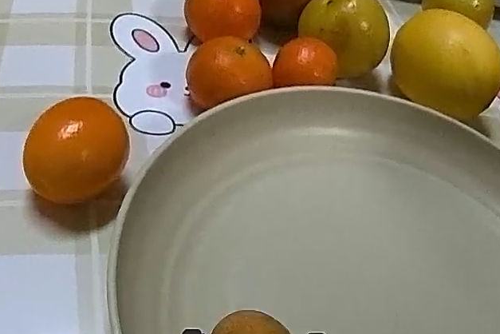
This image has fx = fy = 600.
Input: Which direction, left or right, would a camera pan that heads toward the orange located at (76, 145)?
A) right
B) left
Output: B) left
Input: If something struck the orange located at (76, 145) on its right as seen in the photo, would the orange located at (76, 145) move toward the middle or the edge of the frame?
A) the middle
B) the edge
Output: B) the edge
